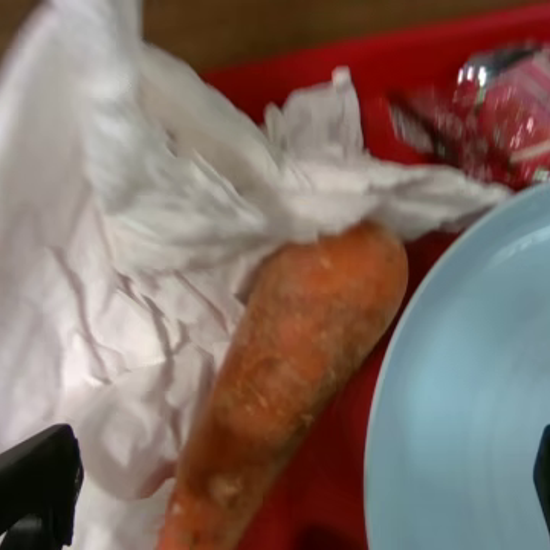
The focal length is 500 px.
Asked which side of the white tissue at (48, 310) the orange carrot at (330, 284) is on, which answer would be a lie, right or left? left
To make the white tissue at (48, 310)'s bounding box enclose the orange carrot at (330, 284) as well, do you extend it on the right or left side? right
